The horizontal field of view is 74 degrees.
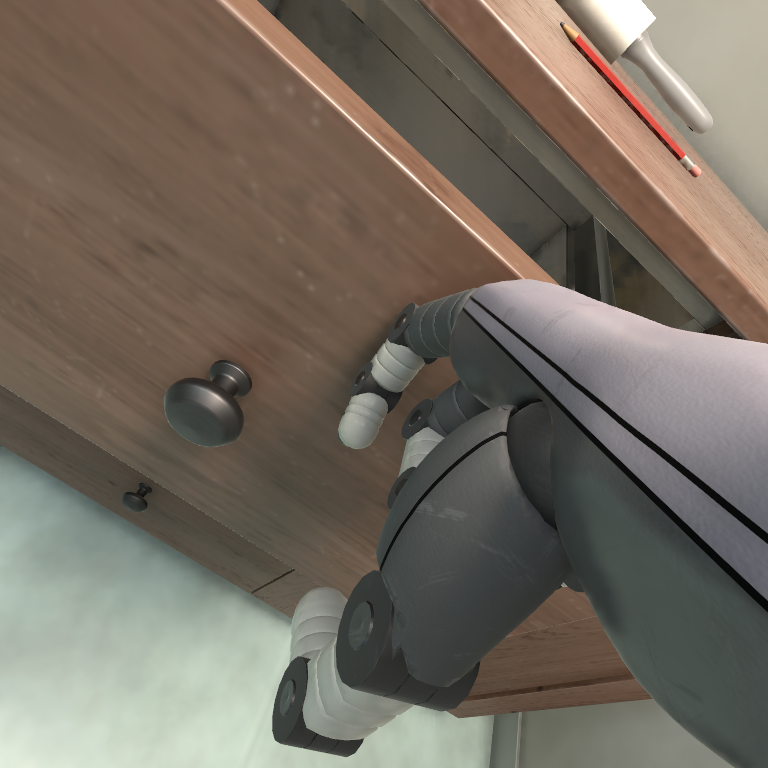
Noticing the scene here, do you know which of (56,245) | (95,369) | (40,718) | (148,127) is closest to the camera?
(148,127)

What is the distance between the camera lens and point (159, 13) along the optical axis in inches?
5.46

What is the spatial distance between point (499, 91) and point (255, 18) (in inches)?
7.83

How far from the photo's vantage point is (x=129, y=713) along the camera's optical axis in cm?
70.3

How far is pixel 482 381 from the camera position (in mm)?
103

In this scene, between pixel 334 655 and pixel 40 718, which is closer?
pixel 334 655

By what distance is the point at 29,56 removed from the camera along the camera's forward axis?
0.16 m

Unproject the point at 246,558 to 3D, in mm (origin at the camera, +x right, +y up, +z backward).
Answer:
(-199, -253, -731)

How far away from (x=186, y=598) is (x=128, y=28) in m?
0.85

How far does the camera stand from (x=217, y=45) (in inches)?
5.51

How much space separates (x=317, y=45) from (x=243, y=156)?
45.3 cm

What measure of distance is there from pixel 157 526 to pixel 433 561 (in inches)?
30.22

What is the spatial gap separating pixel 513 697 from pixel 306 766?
346 mm

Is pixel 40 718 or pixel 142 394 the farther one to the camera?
pixel 40 718

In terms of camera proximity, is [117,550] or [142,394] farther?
[117,550]

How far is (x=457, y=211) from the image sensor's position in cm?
15.4

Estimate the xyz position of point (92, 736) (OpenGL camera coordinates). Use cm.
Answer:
(-38.6, -46.7, -66.9)

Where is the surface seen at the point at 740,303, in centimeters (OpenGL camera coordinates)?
(21.4, 4.8, -30.3)

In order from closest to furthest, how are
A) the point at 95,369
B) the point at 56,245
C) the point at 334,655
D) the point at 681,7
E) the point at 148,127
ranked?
the point at 334,655, the point at 148,127, the point at 56,245, the point at 95,369, the point at 681,7

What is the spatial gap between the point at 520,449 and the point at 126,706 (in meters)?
0.86

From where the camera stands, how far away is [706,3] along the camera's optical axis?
0.60 m

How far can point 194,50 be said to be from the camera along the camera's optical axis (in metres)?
0.14

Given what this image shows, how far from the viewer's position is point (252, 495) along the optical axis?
287mm
